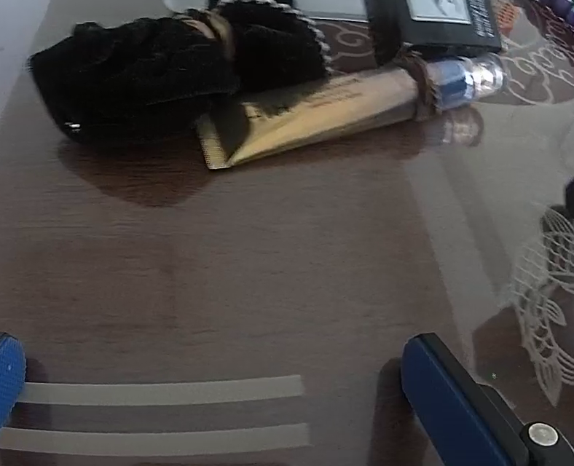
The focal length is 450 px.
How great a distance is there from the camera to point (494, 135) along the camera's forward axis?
0.622ft

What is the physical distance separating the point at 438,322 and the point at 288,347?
1.89 inches

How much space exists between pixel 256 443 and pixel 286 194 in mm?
82

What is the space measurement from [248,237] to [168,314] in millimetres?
36

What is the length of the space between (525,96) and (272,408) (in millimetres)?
208

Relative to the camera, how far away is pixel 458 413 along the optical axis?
0.283 ft

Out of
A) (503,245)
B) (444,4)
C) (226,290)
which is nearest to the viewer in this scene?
(226,290)

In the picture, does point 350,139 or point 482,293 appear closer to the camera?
point 482,293

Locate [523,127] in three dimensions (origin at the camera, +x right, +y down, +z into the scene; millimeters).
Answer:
(120, -50, 197)

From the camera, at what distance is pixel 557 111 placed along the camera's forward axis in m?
0.213

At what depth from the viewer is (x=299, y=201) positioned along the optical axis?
152mm

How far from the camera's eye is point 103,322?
0.387 feet

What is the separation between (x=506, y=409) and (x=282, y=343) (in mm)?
64

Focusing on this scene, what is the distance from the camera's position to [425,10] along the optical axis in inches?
6.82

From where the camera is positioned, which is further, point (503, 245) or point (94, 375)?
point (503, 245)

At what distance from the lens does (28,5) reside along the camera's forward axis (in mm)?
215

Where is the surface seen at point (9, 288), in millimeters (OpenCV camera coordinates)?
(-84, 18, 118)

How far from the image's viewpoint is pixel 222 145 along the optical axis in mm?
157

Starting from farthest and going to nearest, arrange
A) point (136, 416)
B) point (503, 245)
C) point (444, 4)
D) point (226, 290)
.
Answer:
point (444, 4)
point (503, 245)
point (226, 290)
point (136, 416)

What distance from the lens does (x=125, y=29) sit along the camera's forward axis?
0.136 meters

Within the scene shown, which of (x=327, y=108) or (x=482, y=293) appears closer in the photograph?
(x=482, y=293)

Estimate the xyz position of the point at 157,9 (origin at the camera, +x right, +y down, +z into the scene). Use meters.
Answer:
(-0.068, -0.123, 0.217)

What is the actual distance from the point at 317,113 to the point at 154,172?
6.3cm
